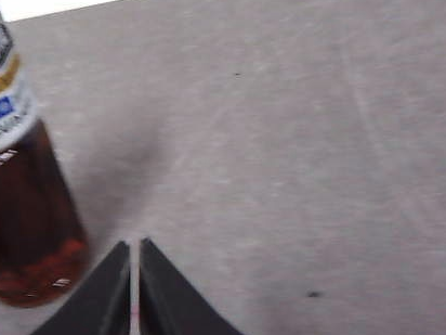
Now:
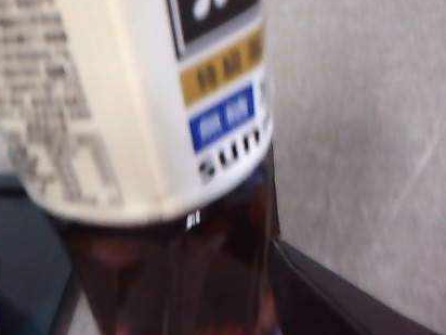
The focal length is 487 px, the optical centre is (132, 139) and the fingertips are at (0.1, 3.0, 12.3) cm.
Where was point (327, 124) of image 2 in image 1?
[129, 150]
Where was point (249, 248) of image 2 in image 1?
[37, 183]
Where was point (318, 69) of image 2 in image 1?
[128, 121]
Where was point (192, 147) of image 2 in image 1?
out of view
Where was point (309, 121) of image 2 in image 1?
[119, 150]
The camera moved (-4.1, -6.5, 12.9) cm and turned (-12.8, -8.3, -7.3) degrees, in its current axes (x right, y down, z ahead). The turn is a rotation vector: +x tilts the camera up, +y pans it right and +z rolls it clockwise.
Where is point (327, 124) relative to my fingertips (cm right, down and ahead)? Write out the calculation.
Match in image 1: (129, 150)
Lens distortion: small
With the camera's turn undone = (129, 150) rotated by (12.8, 8.3, 7.3) degrees = (206, 44)
Disparity in x = 206 - 327 = -121 px
Pixels from centre = 206 - 132 = 74 px
Depth = (focal length * move right - pixels from centre * move ahead) / disparity = (487 * (-4.1) - 74 * 12.9) / (-121) = (-1996.7 - 954.6) / (-121) = -2951.3 / (-121) = 24.4 cm
Right of the camera = (x - centre x) * depth / focal length = (327 - 132) * 24.4 / 487 = 9.8 cm
Down from the camera = (y - centre y) * depth / focal length = (124 - 139) * 24.4 / 487 = -0.8 cm
From the fingertips = (right, down, depth) - fingertips = (9.8, -0.8, 24.4) - (0.1, 3.0, 12.3) = (9.7, -3.8, 12.1) cm
Between the fingers? no
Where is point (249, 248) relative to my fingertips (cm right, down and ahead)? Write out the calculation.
Match in image 1: (37, 183)
Lens distortion: small
With the camera's turn undone = (37, 183) rotated by (12.8, 8.3, 7.3) degrees = (111, 66)
Disparity in y = 66 - 248 = -182 px
Pixels from centre = 66 - 139 = -73 px
Depth = (focal length * move down - pixels from centre * move ahead) / disparity = (487 * (-6.5) - (-73) * 12.9) / (-182) = (-3165.5 - (-941.7)) / (-182) = -2223.8 / (-182) = 12.2 cm
Right of the camera = (x - centre x) * depth / focal length = (249 - 132) * 12.2 / 487 = 2.9 cm
Down from the camera = (y - centre y) * depth / focal length = (248 - 139) * 12.2 / 487 = 2.7 cm
From the fingertips = (right, down, depth) - fingertips = (2.9, 2.7, 12.2) - (0.1, 3.0, 12.3) = (2.8, -0.3, -0.1) cm
Between the fingers? maybe
